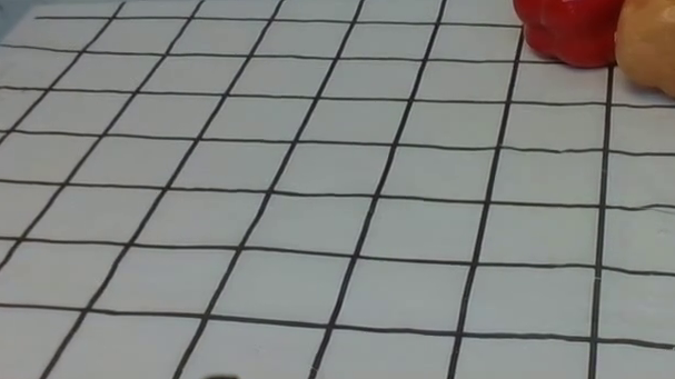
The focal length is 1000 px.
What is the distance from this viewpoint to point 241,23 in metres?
0.56

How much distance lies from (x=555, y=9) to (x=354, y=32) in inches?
4.74

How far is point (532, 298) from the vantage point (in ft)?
1.17

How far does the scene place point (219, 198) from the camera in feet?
1.42

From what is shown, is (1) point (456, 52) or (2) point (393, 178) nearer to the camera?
(2) point (393, 178)

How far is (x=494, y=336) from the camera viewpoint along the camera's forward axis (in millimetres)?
344

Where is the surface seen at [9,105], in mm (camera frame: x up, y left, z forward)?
(42, 161, 519)

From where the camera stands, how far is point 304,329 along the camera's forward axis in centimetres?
35.9

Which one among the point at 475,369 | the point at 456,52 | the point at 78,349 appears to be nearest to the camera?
the point at 475,369

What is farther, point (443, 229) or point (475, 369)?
point (443, 229)

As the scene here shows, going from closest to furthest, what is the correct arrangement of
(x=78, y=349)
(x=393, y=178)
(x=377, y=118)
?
(x=78, y=349) < (x=393, y=178) < (x=377, y=118)

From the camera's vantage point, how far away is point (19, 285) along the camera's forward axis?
0.40 m

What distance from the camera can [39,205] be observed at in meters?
0.44

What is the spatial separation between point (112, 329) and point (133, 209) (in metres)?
0.07

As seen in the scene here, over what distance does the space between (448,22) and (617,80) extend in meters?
0.11

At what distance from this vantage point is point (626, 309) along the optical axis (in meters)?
0.34

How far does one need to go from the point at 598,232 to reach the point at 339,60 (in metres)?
0.19

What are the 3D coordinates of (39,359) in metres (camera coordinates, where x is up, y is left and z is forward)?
(-0.060, 0.104, 0.367)

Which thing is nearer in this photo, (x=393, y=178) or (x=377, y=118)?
(x=393, y=178)

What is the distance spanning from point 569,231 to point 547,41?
130 millimetres

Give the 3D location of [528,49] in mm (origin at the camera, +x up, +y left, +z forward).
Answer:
(71, -97, 502)

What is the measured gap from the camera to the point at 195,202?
43.1cm

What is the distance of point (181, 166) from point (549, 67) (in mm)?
182
